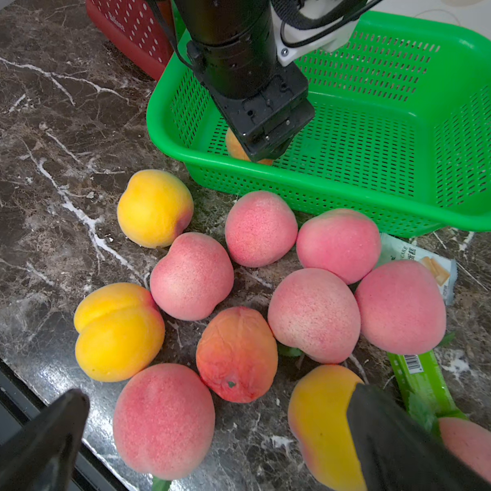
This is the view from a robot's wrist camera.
check: width of the round yellow matte-skinned peach at x=154, y=203 < 2 inches? Return JSON. Answer: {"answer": false}
Which of the pink peach at x=313, y=309 and the basket at x=411, y=149 is the camera farther from? Return JSON. Answer: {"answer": "basket"}
